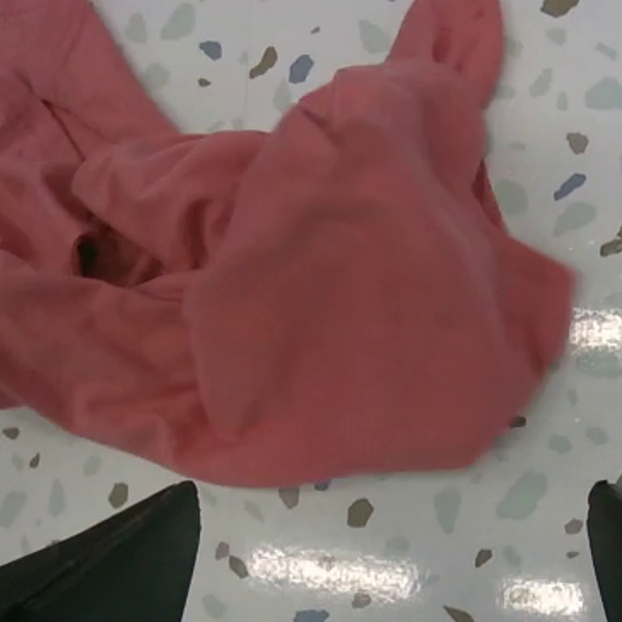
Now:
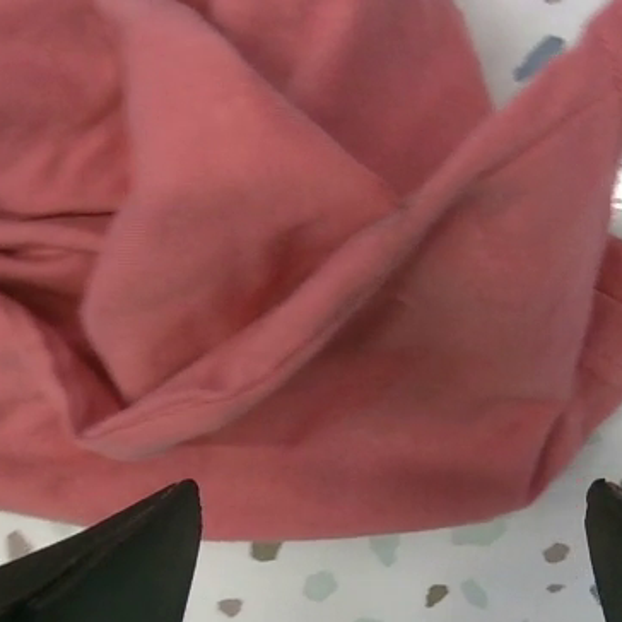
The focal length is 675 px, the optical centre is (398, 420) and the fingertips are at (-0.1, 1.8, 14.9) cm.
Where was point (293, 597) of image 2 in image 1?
[375, 556]
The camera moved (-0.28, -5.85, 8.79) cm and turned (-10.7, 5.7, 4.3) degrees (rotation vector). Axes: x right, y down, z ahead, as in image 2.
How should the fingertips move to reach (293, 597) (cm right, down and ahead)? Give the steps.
Match in image 1: (375, 556)
Lens distortion: small
With the camera's turn undone = (375, 556) rotated by (10.7, -5.7, -4.3) degrees = (314, 433)
Disparity in y = 433 - 597 = -164 px
Pixels from centre = 433 - 420 = 13 px
Depth = (focal length · move down - pixels from centre · move ahead) / disparity = (675 · (-5.85) - 13 · 8.79) / (-164) = (-3948.75 - 114.27) / (-164) = -4063.02 / (-164) = 24.8 cm
Right of the camera = (x - centre x) · depth / focal length = (293 - 398) · 24.8 / 675 = -3.9 cm
Down from the camera = (y - centre y) · depth / focal length = (597 - 420) · 24.8 / 675 = 6.5 cm
From the fingertips = (right, down, depth) - fingertips = (-3.9, 6.5, 24.8) - (-0.1, 1.8, 14.9) = (-3.8, 4.7, 9.9) cm
Between the fingers? no
